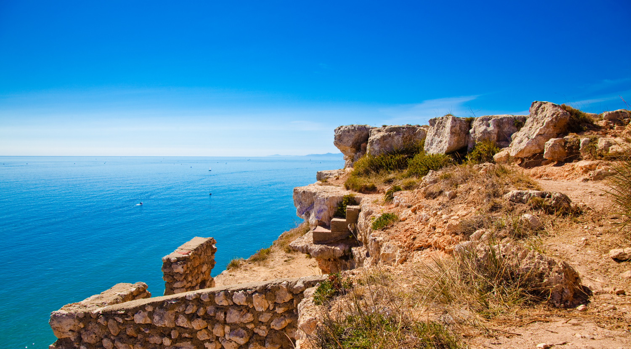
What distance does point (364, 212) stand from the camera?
8.52 meters

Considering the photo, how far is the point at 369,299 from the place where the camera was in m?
3.55

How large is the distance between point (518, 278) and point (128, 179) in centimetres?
9215

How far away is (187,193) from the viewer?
55.4 meters

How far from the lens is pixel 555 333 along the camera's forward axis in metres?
2.56

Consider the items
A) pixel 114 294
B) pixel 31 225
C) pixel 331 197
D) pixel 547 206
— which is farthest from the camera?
pixel 31 225

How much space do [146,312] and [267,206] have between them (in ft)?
127

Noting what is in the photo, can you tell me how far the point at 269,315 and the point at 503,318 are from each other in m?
3.68

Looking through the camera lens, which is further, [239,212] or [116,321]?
[239,212]

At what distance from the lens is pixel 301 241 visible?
9961mm

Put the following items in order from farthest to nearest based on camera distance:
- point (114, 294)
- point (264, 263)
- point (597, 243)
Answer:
point (264, 263)
point (114, 294)
point (597, 243)

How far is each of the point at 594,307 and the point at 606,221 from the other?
228 cm

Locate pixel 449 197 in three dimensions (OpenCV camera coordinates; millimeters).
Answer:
(3169, 547, 6645)

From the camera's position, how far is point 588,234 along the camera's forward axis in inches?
164

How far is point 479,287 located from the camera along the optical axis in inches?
131

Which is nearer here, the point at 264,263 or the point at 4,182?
the point at 264,263

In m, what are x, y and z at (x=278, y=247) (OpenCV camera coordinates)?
(-2.13, 4.17, 16.11)

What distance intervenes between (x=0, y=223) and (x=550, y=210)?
153ft

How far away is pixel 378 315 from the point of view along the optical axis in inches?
117

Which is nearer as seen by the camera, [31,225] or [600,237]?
[600,237]

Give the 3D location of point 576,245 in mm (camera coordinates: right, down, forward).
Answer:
(3703, 1004, 3992)

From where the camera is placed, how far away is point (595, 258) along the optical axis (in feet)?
11.9

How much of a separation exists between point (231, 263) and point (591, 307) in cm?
1380
